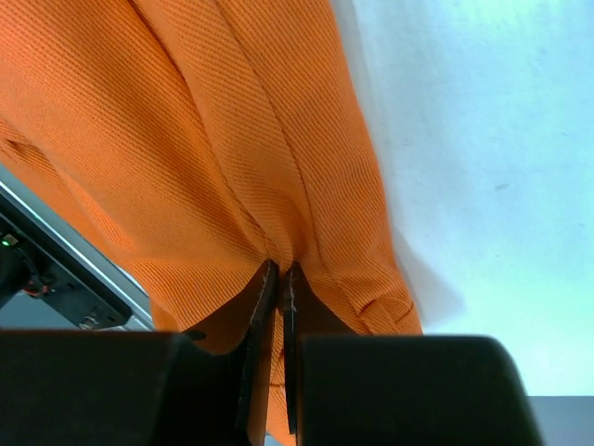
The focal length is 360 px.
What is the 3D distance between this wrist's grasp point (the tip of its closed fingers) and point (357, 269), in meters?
0.031

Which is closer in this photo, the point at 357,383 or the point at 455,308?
the point at 357,383

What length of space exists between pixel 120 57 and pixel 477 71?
0.114m

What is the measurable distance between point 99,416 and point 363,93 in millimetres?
123

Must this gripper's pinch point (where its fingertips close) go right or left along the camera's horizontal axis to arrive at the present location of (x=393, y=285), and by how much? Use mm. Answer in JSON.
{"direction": "right", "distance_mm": 48}

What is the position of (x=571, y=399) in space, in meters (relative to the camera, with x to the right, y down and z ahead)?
(0.164, 0.102, 0.215)

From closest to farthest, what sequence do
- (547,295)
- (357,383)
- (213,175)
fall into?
(357,383)
(213,175)
(547,295)

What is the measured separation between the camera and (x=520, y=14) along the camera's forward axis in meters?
0.101

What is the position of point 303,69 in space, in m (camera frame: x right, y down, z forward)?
(0.002, -0.049, 0.112)

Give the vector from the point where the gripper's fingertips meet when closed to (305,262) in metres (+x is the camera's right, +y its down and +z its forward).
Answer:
(0.010, -0.003, -0.001)

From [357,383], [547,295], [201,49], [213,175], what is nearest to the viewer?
[357,383]

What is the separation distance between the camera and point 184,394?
3.2 centimetres

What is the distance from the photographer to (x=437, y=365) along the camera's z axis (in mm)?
32

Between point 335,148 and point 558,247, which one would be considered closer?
point 335,148

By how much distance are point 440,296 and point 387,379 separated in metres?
0.168

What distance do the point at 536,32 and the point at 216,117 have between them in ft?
0.325

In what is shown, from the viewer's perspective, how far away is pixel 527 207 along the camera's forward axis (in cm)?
14.0

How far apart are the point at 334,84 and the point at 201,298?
0.338ft

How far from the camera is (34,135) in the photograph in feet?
0.431

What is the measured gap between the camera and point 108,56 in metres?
0.114

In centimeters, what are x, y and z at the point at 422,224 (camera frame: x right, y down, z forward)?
(5.5, -0.2, 15.8)

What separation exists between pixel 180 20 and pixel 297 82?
38 mm

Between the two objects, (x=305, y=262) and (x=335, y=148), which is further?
(x=305, y=262)

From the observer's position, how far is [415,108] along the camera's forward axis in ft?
0.414

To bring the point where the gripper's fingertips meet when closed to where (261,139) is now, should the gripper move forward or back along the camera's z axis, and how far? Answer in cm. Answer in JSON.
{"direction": "back", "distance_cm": 2.8}

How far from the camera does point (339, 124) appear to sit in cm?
12.3

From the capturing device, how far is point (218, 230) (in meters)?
0.146
